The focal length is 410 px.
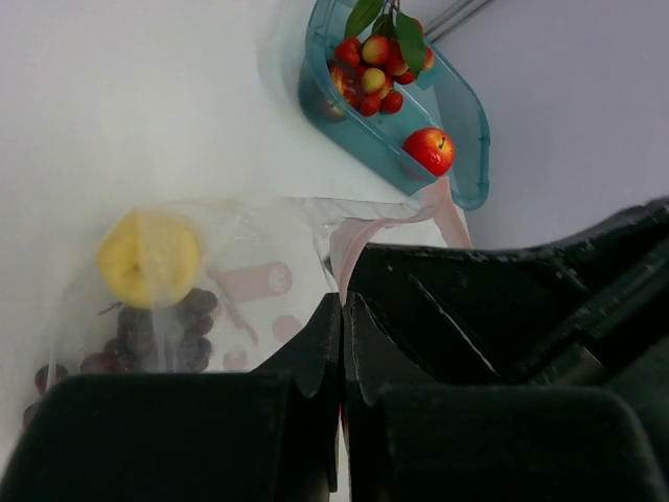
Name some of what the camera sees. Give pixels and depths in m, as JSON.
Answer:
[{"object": "grapes", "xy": [158, 341], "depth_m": 0.334}, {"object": "lemon", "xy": [150, 256], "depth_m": 0.295}]

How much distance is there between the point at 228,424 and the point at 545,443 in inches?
0.96

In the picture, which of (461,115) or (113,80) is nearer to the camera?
(113,80)

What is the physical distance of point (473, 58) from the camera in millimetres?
777

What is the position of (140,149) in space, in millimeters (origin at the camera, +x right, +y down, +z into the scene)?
(-194, -100, 395)

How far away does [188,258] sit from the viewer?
31.0 cm

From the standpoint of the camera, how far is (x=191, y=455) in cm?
3.1

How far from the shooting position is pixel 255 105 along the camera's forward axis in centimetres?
50.0

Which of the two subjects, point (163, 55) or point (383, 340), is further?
point (163, 55)

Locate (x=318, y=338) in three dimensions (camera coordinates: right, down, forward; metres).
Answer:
(-0.005, 0.021, 0.099)

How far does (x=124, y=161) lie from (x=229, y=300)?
164mm

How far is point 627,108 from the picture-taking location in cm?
59.6

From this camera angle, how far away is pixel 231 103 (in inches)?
18.80

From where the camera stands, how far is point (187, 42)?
45.7 centimetres

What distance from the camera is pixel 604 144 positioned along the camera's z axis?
2.037 ft

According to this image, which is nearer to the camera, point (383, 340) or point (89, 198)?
point (383, 340)

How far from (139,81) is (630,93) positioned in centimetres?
65.9

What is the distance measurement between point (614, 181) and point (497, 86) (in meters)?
0.268
